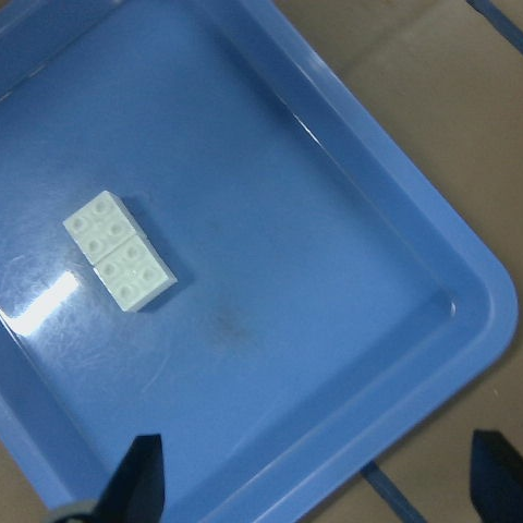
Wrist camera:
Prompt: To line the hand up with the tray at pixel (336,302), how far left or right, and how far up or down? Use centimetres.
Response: 2.2 cm right, 2.2 cm up.

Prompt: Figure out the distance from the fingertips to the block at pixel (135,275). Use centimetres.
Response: About 16.5 cm.

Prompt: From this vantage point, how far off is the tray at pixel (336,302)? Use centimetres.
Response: About 29.4 cm.

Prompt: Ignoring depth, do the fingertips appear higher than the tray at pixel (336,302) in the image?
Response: No.

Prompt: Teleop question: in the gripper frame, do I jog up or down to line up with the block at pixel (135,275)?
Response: Up.

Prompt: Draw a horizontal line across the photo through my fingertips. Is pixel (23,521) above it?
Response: No.

